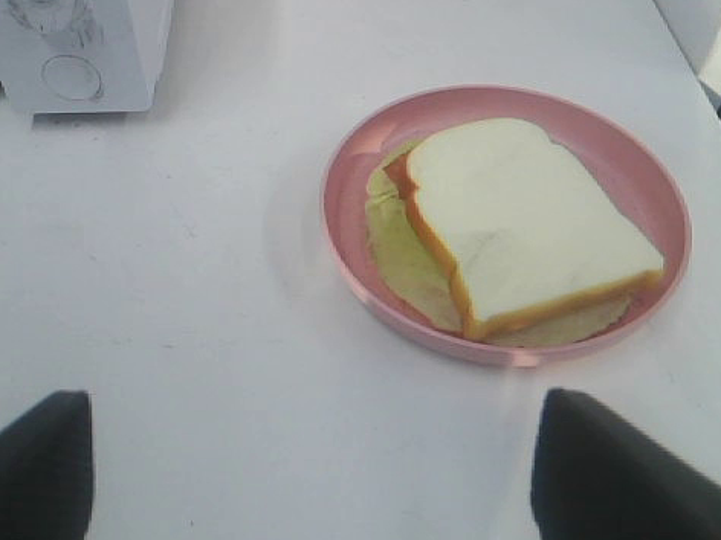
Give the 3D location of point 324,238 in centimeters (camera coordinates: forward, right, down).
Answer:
(46.4, -2.2, -1.9)

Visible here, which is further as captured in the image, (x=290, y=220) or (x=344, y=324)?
(x=290, y=220)

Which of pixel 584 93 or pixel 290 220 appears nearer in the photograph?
pixel 290 220

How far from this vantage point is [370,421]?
1.279 feet

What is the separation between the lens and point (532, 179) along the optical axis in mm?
431

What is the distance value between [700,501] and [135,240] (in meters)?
0.411

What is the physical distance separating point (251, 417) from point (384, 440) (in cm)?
6.8

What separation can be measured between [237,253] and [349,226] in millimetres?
69

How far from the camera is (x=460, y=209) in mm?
415

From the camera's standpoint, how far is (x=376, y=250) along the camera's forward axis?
44.1 centimetres

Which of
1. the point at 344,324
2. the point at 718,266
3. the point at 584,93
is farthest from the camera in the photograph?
the point at 584,93

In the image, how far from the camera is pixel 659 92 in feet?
1.846

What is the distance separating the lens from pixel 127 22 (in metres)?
0.450

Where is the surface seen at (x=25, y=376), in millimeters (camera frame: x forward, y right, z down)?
(398, -177, 56)

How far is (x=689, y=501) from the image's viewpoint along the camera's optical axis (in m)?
0.088

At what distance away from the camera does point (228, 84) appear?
21.80 inches

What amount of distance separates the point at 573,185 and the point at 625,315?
76 mm

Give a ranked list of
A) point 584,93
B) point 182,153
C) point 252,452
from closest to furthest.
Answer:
point 252,452
point 182,153
point 584,93

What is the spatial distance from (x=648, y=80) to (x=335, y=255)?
30.4 centimetres

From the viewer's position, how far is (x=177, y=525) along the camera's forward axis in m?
0.354

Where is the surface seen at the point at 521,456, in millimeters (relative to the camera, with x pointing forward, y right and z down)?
(382, 78, 91)

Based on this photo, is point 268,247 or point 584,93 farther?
point 584,93

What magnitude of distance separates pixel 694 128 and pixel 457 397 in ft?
0.915
